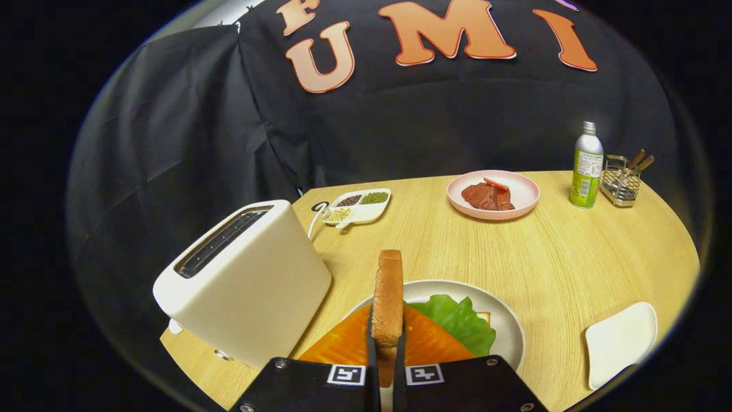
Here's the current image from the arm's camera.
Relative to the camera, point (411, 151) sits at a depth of 29.1 inches.
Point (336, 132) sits 33.2 inches from the camera.
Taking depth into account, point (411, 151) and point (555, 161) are 19.7 inches apart.
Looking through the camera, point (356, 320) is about 4.5 inches away.
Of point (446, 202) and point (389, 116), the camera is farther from point (389, 116).
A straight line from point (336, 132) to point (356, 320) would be 33.4 inches long.
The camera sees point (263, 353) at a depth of 6.5 inches.
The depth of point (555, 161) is 19.6 inches.
